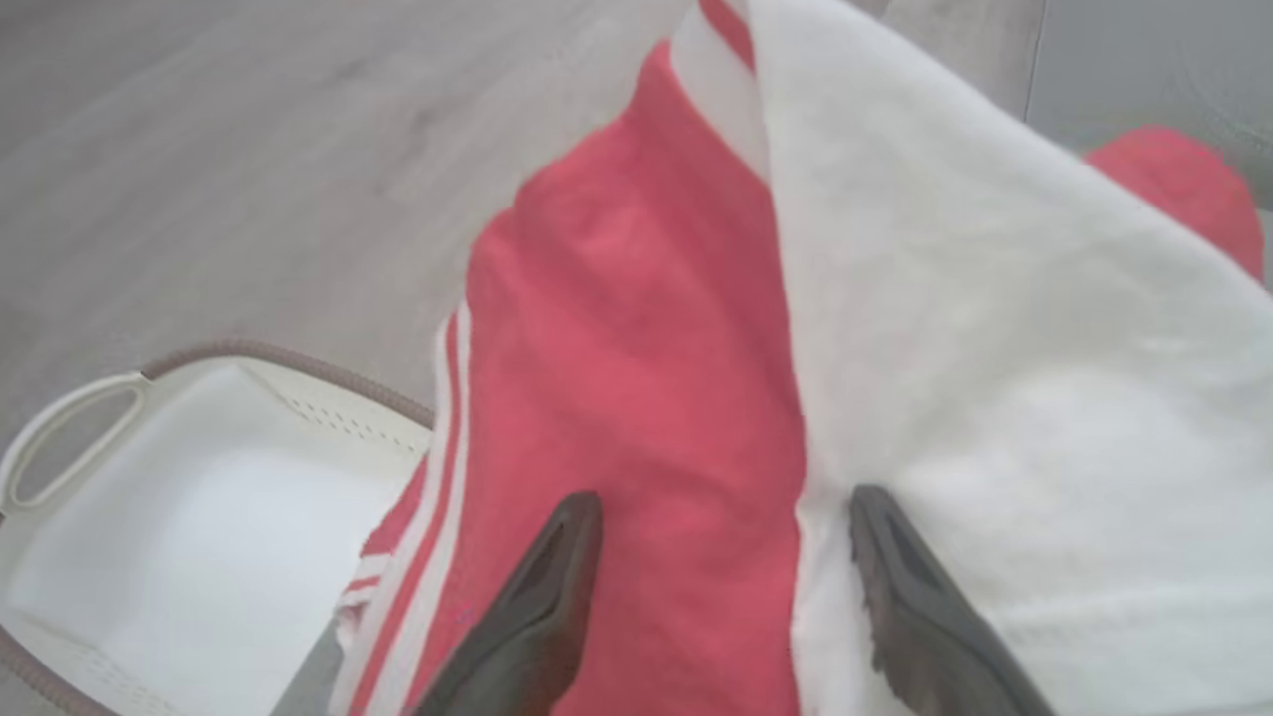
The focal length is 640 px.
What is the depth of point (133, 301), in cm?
63.5
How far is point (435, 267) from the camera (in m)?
0.701
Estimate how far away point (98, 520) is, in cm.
39.5
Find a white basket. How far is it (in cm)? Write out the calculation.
Location: (177, 556)
Edges: (66, 711), (272, 349)
Span in the image = √((272 − 66)² + (711 − 349)²) = 417 px
Physical span ≈ 24.3 cm
Distance from the camera = focal length × physical span ÷ span in the image = 640 × 24.3 ÷ 417 = 37.3 cm
